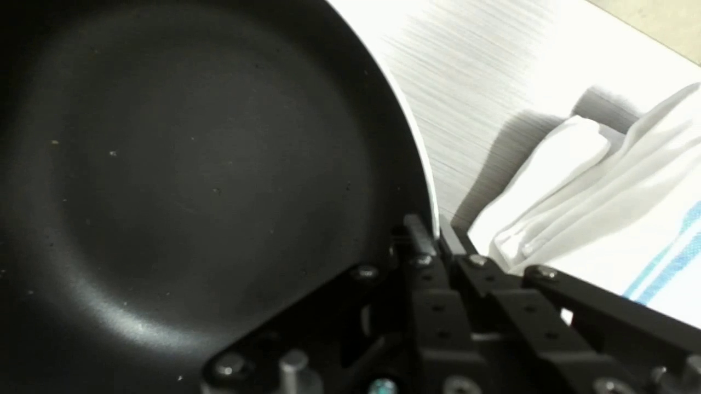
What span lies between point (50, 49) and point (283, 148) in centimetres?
12.8

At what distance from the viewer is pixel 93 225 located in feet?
0.80

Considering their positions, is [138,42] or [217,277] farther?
[217,277]

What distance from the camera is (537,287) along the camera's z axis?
0.12 m

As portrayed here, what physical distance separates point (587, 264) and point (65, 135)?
11.34 inches

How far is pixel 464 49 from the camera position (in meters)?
0.23

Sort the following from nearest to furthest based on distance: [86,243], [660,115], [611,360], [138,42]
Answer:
[611,360] → [660,115] → [138,42] → [86,243]

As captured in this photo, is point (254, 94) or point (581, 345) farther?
point (254, 94)

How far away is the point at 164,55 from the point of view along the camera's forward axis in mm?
218

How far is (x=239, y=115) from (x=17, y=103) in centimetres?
11.5

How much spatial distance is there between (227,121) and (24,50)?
0.10 metres

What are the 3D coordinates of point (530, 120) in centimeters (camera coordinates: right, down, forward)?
(10.5, -4.6, 23.5)

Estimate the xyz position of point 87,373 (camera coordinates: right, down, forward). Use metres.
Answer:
(-0.141, 0.094, 0.215)

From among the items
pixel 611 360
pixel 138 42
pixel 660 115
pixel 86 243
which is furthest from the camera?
pixel 86 243

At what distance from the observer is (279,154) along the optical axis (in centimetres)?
23.2

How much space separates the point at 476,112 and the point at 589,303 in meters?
0.15

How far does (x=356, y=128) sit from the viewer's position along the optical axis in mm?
204

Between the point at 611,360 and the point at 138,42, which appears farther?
the point at 138,42

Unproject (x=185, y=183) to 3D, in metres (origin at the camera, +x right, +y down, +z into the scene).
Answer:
(-0.098, -0.009, 0.238)

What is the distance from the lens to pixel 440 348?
8.5cm

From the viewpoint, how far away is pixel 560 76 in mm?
229

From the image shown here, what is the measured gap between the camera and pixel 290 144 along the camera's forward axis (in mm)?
229

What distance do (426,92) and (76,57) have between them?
19.1 centimetres
